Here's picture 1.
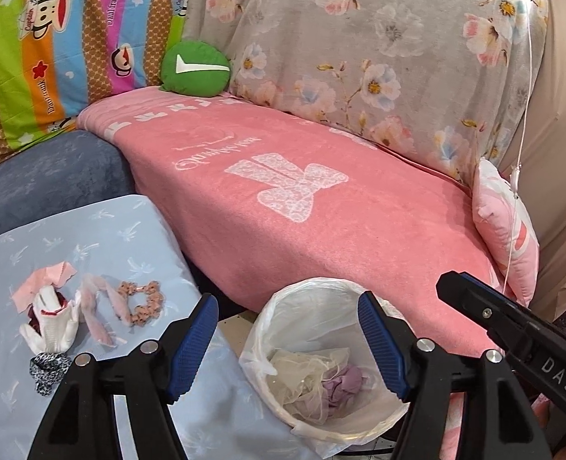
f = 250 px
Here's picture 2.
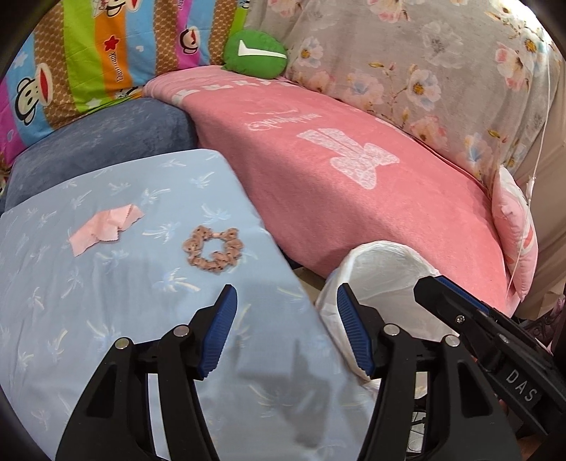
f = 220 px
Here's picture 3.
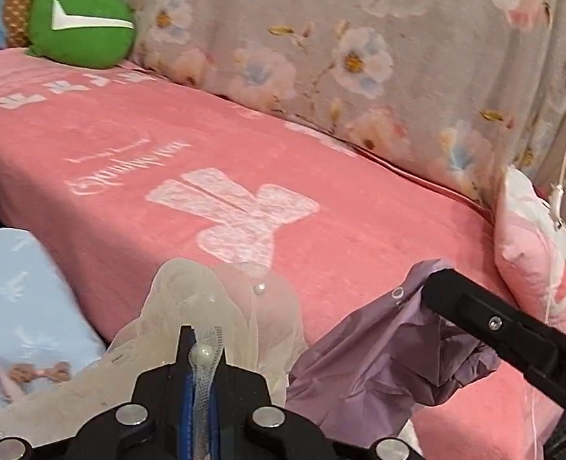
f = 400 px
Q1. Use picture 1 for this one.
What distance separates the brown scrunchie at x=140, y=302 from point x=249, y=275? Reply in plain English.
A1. ~23.0 centimeters

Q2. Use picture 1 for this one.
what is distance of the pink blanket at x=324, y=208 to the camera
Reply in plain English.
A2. It's 50.0 centimeters away.

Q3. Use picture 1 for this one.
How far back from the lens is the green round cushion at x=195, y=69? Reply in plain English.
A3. Roughly 95.0 centimeters from the viewpoint.

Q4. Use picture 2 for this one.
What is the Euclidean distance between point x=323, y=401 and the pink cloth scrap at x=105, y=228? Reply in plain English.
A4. ~36.3 centimeters

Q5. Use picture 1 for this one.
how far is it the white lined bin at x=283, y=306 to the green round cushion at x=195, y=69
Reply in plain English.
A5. Around 111.8 centimeters, point to point.

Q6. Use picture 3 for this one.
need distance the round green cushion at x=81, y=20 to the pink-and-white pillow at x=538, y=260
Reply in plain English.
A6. Around 130.5 centimeters.

